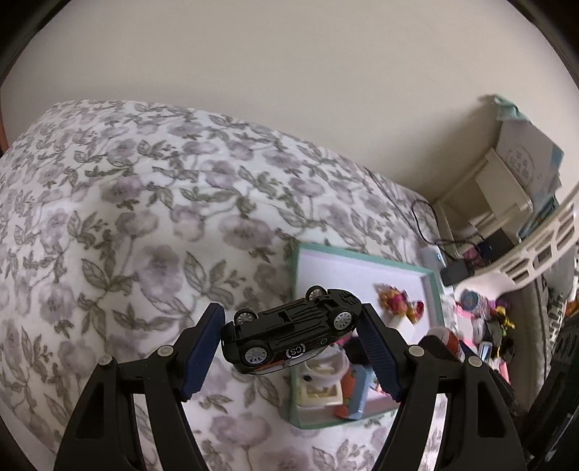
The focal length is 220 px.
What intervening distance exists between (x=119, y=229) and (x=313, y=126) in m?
0.447

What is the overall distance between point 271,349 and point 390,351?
0.163 feet

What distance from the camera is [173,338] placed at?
0.680 ft

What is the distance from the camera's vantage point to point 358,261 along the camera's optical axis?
33.2 cm

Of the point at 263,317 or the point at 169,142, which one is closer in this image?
the point at 263,317

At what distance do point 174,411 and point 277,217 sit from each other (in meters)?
0.301

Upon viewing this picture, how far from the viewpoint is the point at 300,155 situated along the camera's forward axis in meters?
0.436

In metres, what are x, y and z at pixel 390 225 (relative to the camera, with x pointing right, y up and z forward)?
(0.214, 0.049, 0.431)

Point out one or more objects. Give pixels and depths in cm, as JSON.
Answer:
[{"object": "black toy car", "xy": [290, 339], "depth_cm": 9.4}, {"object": "teal-rimmed white tray", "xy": [433, 291], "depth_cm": 35.9}]

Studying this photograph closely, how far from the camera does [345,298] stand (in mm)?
114

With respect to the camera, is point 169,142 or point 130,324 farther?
point 169,142

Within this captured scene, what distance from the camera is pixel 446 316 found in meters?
0.372

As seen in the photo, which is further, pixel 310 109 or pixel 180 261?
pixel 310 109

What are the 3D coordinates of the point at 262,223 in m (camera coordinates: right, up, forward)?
(-0.038, 0.037, 0.318)

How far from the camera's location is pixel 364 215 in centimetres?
40.5

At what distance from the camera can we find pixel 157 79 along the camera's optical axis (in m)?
0.343

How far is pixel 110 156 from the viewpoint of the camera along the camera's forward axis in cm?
27.7

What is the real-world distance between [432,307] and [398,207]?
24.7 cm
